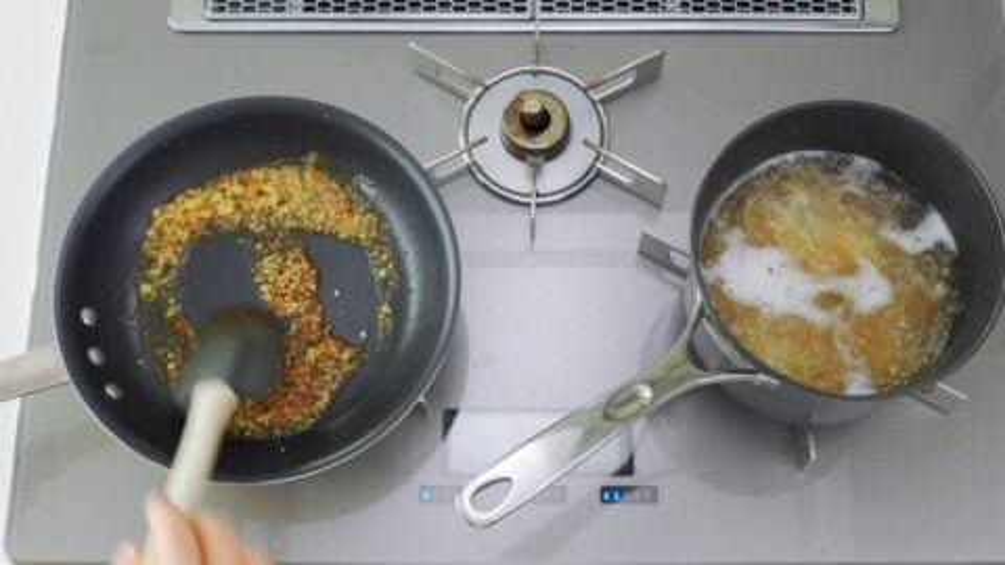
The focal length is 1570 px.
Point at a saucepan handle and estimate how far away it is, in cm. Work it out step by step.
Location: (591, 432)
Endpoints: (461, 511), (754, 373)
Apparent size = sqrt((754 - 461)**2 + (511 - 373)**2) = 324 px
Real size ~ 20.0 cm
Depth = focal length * real size / apparent size = 1570 * 20.0 / 324 = 96.9 cm
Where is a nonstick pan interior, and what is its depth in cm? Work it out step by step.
Location: (197, 162)
Endpoints: (55, 300), (457, 258)
Apparent size = sqrt((457 - 55)**2 + (300 - 258)**2) = 404 px
Real size ~ 27.3 cm
Depth = focal length * real size / apparent size = 1570 * 27.3 / 404 = 106.1 cm
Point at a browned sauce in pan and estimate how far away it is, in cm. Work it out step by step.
Location: (275, 279)
Endpoints: (254, 168), (285, 436)
Apparent size = sqrt((285 - 254)**2 + (436 - 168)**2) = 270 px
Real size ~ 18.6 cm
Depth = focal length * real size / apparent size = 1570 * 18.6 / 270 = 108.2 cm
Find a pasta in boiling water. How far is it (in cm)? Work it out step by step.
Location: (832, 273)
Endpoints: (721, 201), (943, 344)
Apparent size = sqrt((943 - 721)**2 + (344 - 201)**2) = 264 px
Real size ~ 17.2 cm
Depth = focal length * real size / apparent size = 1570 * 17.2 / 264 = 102.3 cm
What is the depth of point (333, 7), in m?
1.151
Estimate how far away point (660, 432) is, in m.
1.068
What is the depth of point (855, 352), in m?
1.002
